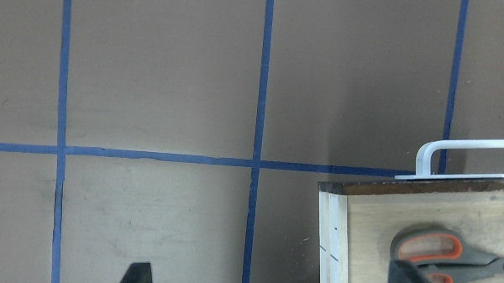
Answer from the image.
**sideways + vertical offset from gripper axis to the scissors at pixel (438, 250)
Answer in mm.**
You'd move 180 mm to the right and 89 mm down.

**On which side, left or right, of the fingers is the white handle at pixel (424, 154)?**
Right, I think.

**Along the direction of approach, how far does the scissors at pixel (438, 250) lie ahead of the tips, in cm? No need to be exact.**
The scissors at pixel (438, 250): 22 cm.

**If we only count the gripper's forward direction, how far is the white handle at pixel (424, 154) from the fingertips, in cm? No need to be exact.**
Around 20 cm forward.

